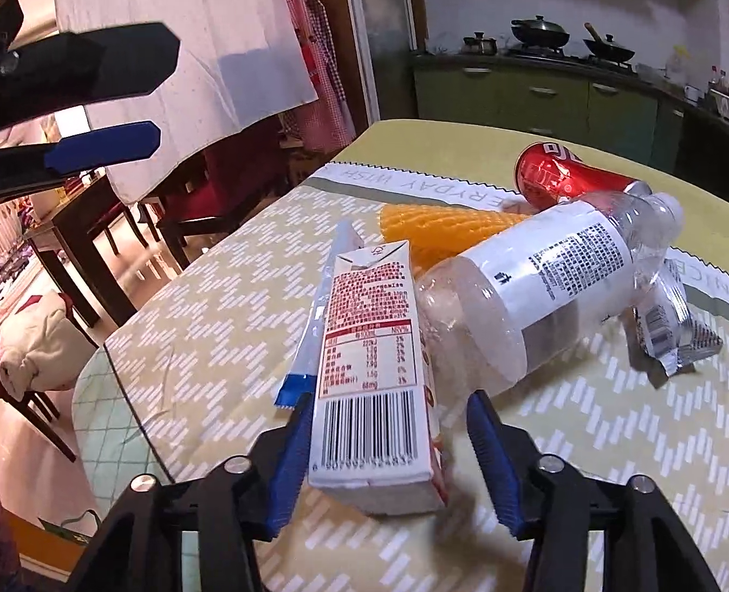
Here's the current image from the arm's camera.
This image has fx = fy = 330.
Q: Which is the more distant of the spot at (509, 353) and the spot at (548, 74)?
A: The spot at (548, 74).
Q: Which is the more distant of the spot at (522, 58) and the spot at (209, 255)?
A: The spot at (522, 58).
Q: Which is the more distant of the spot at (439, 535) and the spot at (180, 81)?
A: The spot at (180, 81).
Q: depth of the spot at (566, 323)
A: 0.110 metres.
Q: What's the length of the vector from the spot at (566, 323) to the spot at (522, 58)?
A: 1.664 metres.
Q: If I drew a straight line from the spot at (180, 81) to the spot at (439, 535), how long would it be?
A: 1.040 metres.
